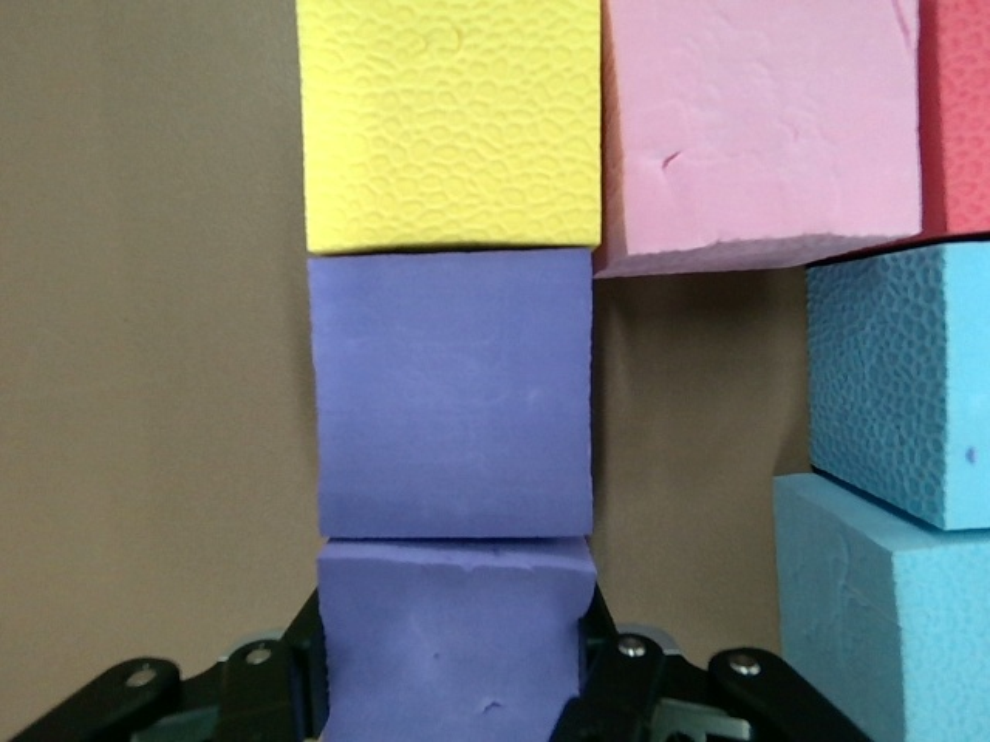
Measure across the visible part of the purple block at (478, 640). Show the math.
Physical size ≈ 5.3 cm
Endpoints: (327, 642), (578, 639)
Size in pixels = √((578 - 327)² + (642 - 639)²) = 251 px
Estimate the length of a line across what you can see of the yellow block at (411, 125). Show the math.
Physical size ≈ 5.9 cm
Endpoints: (304, 127), (599, 122)
Size in pixels = √((599 - 304)² + (127 - 122)²) = 295 px
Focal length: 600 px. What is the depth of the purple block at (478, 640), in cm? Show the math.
Distance = focal length · physical size / size in pixels = 600 · 5.3 / 251 = 12.7 cm
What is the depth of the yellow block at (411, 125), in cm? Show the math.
Distance = focal length · physical size / size in pixels = 600 · 5.9 / 295 = 12.0 cm
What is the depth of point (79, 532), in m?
0.197
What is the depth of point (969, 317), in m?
0.121
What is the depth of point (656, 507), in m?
0.188
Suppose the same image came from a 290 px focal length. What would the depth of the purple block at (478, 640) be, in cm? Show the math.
Distance = focal length · physical size / size in pixels = 290 · 5.3 / 251 = 6.1 cm
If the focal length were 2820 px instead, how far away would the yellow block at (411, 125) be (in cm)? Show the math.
Distance = focal length · physical size / size in pixels = 2820 · 5.9 / 295 = 56.4 cm
